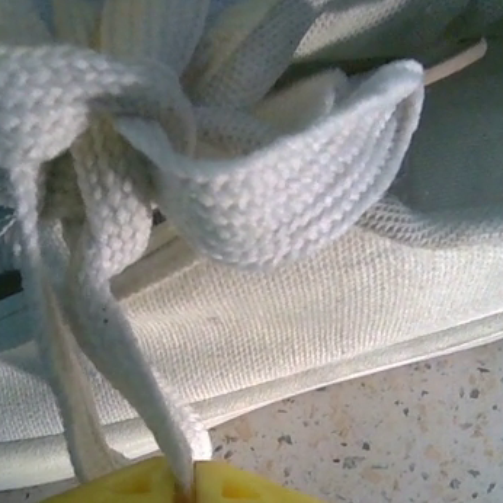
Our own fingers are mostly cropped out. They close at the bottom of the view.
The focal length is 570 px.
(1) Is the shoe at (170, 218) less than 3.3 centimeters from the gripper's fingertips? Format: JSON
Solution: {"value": false}
